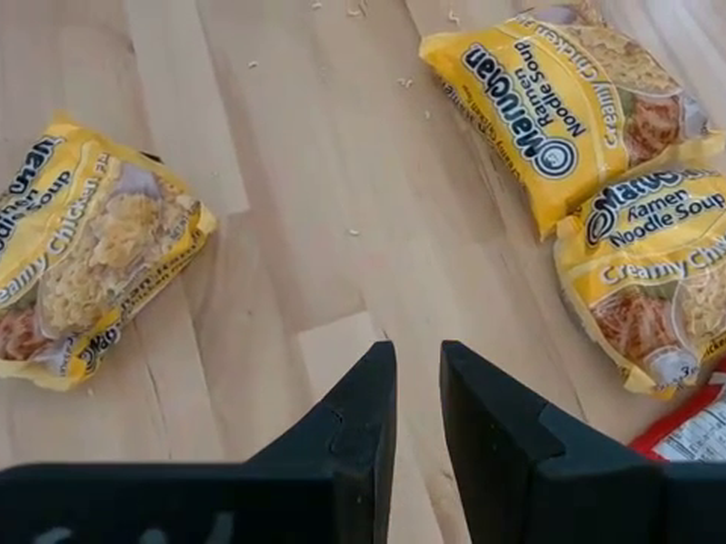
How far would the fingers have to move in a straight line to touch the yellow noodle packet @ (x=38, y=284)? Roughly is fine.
8 inches

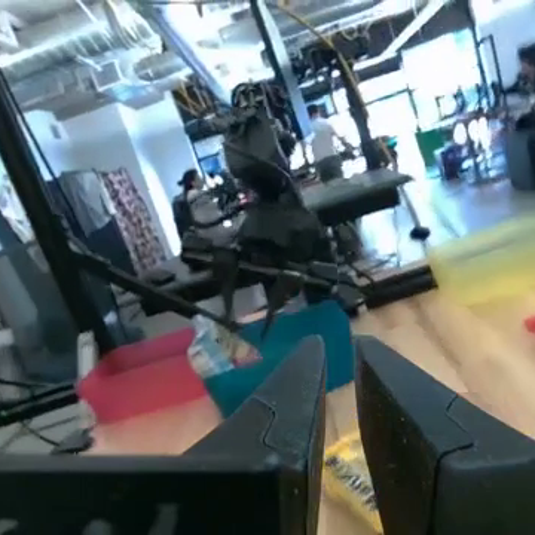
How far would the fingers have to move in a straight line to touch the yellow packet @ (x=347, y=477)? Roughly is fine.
12 inches

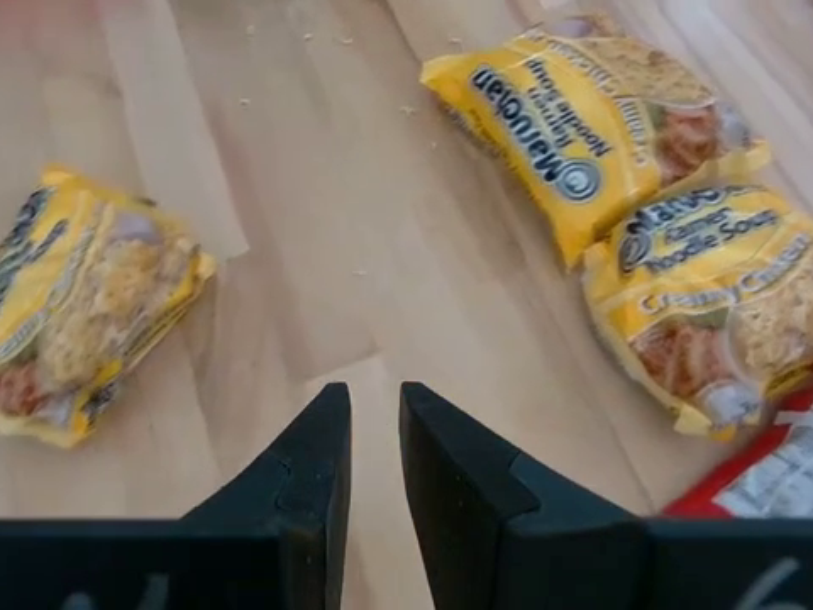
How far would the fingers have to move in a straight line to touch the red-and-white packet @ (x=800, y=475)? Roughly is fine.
9 inches

